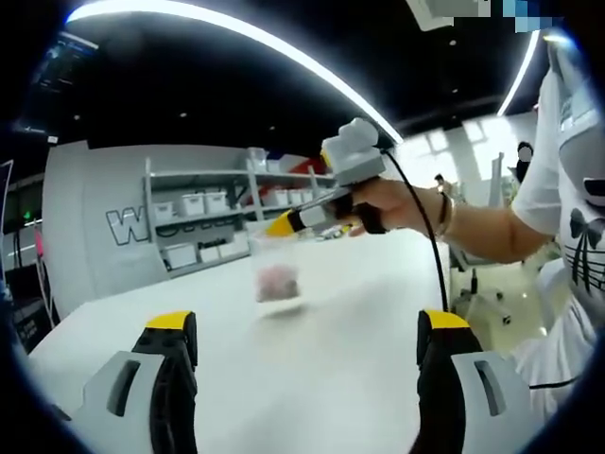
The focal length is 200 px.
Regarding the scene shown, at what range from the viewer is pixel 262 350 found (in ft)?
0.61

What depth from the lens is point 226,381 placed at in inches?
5.20

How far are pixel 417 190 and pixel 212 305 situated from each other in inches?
16.63

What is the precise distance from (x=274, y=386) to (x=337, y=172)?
22.0 centimetres

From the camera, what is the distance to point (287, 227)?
24.9cm

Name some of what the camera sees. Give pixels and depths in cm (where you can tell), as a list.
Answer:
- wide white table [359,312]: 23.3 cm
- grey wall [95,208]
- clear resealable bag [276,274]

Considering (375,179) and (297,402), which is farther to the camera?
(375,179)

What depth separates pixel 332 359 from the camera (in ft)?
0.50

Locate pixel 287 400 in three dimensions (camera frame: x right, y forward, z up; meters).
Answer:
(-0.015, 0.108, -0.127)

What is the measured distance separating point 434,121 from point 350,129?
18.506 ft

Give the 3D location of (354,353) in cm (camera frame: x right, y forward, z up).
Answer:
(4.2, 15.5, -11.2)

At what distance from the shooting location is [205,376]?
5.37 inches

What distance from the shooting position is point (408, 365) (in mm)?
115

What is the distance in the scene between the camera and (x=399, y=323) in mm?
181

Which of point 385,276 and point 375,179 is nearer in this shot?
point 375,179

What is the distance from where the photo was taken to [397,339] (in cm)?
15.5

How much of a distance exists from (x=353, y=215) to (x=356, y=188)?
0.118 feet

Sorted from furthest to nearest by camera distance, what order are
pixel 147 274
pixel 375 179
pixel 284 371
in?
1. pixel 147 274
2. pixel 375 179
3. pixel 284 371
